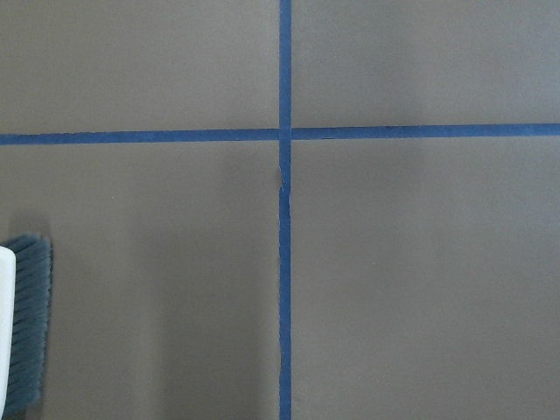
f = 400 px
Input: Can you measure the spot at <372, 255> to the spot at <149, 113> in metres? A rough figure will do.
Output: Around 0.23 meters, point to point.
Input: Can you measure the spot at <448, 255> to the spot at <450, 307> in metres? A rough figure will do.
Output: Around 0.04 meters, point to point.
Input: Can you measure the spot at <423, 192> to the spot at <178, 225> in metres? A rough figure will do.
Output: Around 0.21 meters, point to point.
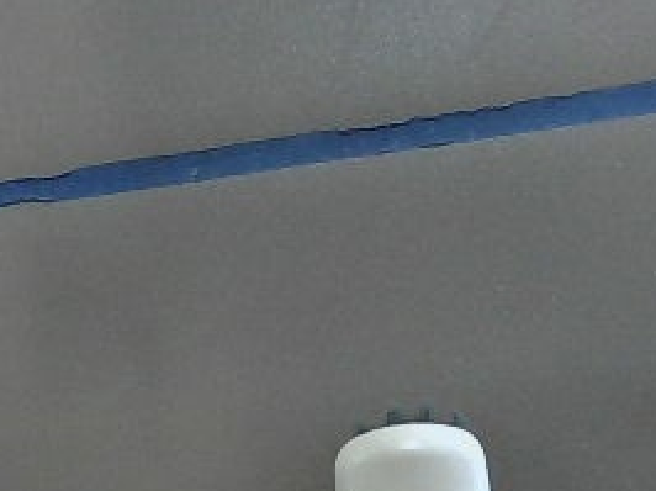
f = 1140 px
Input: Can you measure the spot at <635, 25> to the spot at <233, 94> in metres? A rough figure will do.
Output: Around 0.13 meters, point to point.
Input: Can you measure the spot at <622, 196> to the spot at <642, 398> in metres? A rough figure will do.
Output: Around 0.06 meters, point to point.
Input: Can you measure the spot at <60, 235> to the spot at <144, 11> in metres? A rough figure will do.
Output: Around 0.08 meters, point to point.
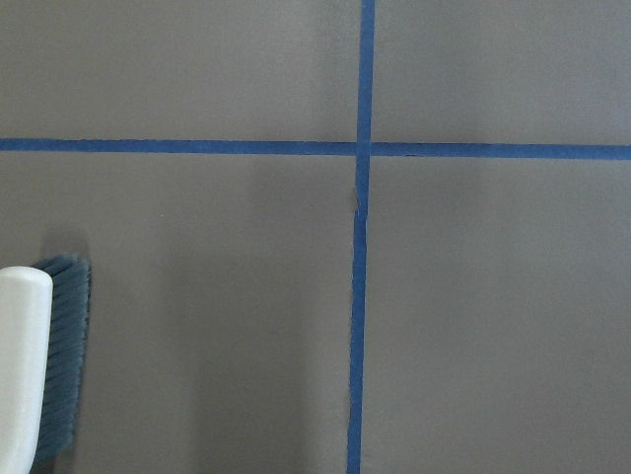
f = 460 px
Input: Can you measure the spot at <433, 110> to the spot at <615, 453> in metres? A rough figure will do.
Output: Around 0.28 meters, point to point.
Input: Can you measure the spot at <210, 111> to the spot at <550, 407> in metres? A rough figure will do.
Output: Around 0.33 meters, point to point.
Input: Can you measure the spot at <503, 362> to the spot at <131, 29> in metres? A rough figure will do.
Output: Around 0.38 meters, point to point.
